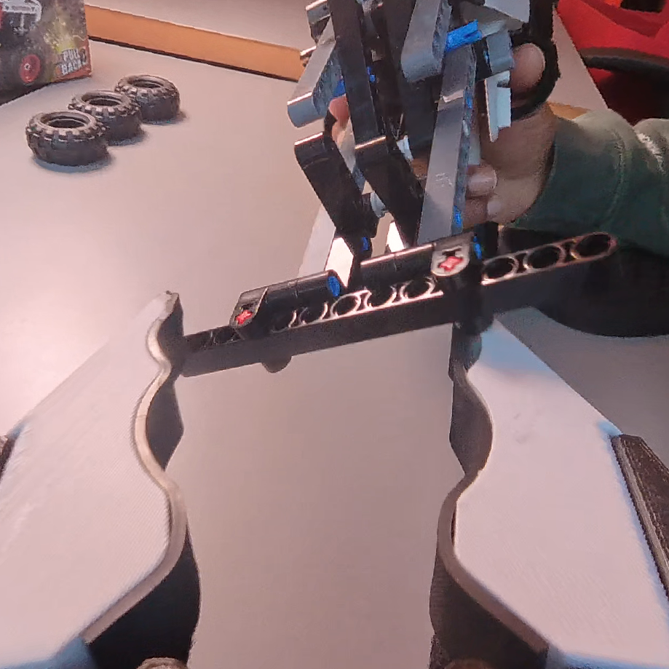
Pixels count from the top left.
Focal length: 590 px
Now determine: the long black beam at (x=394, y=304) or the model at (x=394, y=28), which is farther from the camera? That would be the model.
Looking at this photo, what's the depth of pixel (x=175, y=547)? 7.2 cm.
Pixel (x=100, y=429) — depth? About 9.2 cm from the camera.
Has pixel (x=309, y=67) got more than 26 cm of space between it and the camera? No.
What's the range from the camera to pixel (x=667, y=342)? Somewhere near 36.4 cm.
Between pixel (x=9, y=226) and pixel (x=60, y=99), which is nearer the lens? Pixel (x=9, y=226) is closer to the camera.
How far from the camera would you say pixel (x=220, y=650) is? Looks like 18.3 cm.
